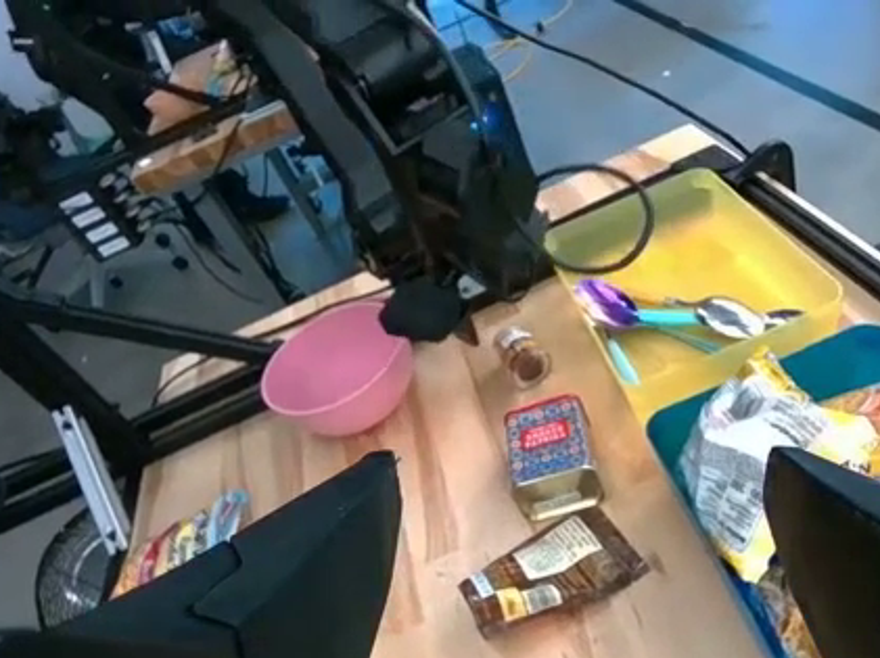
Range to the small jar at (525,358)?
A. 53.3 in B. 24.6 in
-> B
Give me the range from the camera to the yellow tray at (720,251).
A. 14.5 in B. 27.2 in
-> B
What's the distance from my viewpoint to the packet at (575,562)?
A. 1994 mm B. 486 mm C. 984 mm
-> B
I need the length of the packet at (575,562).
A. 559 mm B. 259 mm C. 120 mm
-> C
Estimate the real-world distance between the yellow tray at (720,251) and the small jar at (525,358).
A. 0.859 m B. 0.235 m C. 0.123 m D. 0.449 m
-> B
